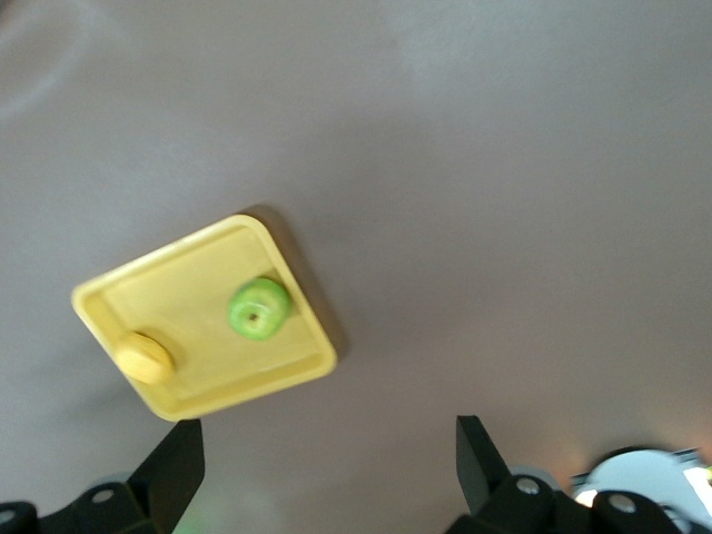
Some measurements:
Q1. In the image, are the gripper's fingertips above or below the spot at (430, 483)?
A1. In the image, the gripper's fingertips are above the spot at (430, 483).

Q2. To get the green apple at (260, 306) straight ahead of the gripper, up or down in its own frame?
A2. You'd move down.

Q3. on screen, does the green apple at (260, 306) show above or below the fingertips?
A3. In the image, the green apple at (260, 306) is above the fingertips.

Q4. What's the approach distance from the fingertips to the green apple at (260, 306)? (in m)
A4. 0.393 m along the approach axis.

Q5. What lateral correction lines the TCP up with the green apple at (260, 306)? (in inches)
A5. Looks like 4.4 in to the left.

